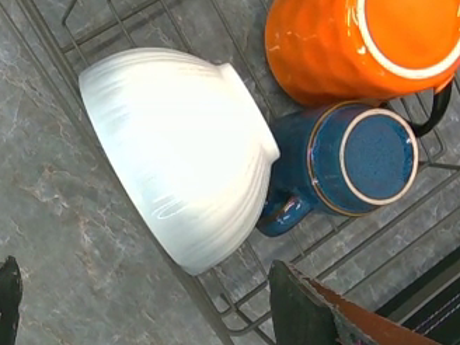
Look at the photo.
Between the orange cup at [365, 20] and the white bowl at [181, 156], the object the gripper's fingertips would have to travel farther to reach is the orange cup.
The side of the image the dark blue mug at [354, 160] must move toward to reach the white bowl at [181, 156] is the left.
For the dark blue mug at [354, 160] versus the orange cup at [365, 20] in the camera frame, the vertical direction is down.
